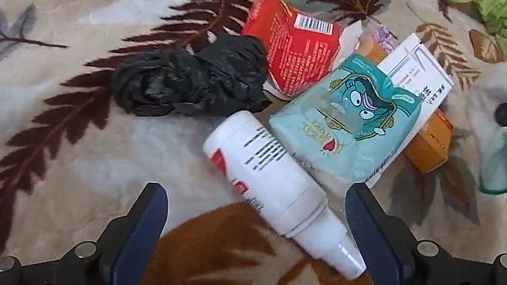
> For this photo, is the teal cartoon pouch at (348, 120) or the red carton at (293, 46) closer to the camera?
the teal cartoon pouch
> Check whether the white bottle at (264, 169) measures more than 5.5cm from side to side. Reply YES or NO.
NO
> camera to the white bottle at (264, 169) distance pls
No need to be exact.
~13cm
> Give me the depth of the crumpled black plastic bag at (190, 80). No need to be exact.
~13cm
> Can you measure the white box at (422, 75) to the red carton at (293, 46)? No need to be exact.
~9cm
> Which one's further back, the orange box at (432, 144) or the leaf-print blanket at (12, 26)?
the orange box
